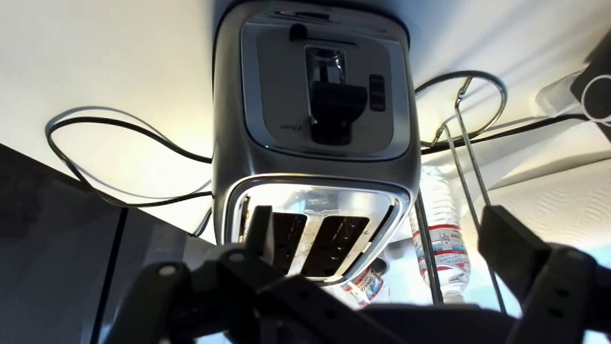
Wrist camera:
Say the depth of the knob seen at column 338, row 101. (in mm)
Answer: 243 mm.
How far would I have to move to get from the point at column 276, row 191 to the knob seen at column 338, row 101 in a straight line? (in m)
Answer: 0.069 m.
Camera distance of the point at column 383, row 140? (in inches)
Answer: 10.3 in.
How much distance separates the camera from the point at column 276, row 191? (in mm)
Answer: 248 mm.
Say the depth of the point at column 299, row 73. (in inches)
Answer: 11.0 in.
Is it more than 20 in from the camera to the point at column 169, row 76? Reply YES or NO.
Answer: NO.
